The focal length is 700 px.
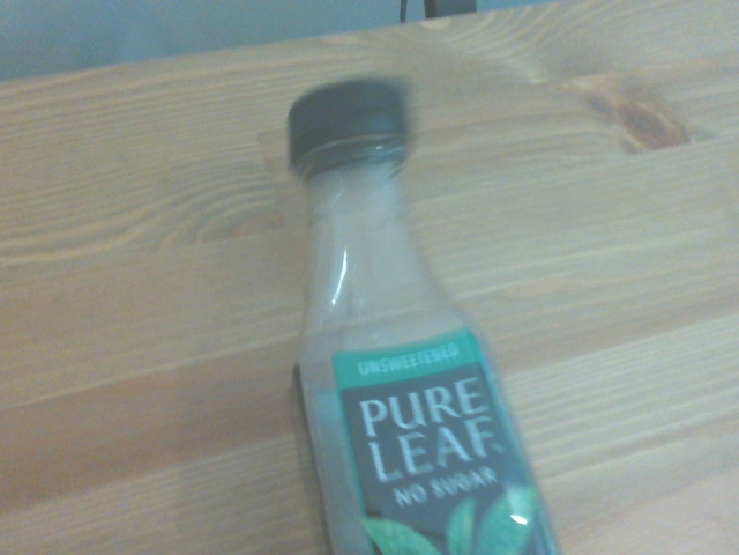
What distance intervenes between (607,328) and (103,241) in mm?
211

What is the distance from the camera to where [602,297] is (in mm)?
303

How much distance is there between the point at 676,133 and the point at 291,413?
22.5 centimetres

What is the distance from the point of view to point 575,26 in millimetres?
349

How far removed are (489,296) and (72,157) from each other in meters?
0.18

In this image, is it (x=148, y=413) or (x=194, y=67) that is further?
(x=194, y=67)

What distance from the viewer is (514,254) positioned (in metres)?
0.30

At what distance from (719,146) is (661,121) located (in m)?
0.03

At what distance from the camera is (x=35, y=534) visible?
24.1cm

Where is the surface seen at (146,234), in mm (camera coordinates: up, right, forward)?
(21, -88, 282)

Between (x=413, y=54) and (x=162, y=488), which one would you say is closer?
(x=162, y=488)

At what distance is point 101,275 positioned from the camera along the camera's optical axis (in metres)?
0.27

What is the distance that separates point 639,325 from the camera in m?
0.30

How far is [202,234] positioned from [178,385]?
63 millimetres

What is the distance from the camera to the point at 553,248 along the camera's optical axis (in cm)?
30.7

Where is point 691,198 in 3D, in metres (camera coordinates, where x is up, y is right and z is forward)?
(0.041, 0.150, 0.326)

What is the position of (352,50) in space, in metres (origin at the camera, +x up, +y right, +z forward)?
(0.109, -0.006, 0.325)

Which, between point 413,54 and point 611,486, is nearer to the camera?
point 611,486

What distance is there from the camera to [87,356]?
26.3cm

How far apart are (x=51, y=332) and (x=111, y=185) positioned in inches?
2.52

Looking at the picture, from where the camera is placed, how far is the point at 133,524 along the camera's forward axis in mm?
247
